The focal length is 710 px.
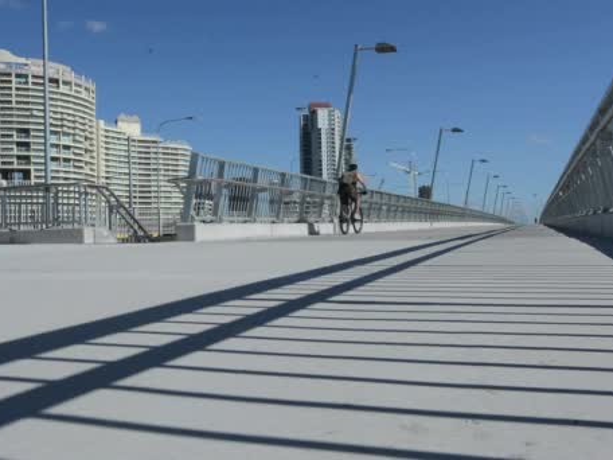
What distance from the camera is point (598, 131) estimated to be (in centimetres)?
1283

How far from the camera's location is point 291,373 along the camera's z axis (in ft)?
9.14

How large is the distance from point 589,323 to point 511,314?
0.50 m

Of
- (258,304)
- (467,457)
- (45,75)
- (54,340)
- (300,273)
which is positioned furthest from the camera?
(45,75)

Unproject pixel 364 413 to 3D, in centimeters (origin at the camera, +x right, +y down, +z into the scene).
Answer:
(18, 58, 224)

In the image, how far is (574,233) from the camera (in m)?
22.1

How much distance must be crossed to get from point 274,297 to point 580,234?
672 inches

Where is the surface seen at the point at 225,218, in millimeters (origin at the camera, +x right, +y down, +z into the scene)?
(-2262, -318, 19938)

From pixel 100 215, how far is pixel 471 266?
1335cm

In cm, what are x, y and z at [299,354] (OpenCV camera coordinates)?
(-3, 55, 314)

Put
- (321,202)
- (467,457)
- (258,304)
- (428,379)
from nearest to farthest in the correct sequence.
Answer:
1. (467,457)
2. (428,379)
3. (258,304)
4. (321,202)

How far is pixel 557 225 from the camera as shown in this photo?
41002 millimetres

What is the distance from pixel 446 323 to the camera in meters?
3.92

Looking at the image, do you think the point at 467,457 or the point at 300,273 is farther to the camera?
the point at 300,273

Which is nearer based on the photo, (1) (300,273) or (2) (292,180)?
(1) (300,273)

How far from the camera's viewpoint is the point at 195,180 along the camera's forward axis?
18144 mm

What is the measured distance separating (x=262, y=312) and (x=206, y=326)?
55cm

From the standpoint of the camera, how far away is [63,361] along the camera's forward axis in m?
3.06

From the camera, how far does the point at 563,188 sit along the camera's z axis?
94.9 feet

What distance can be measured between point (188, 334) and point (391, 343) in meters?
1.04

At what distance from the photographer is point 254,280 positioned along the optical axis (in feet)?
21.2

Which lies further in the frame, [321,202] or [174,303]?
[321,202]

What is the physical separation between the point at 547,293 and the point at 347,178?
17.0 m
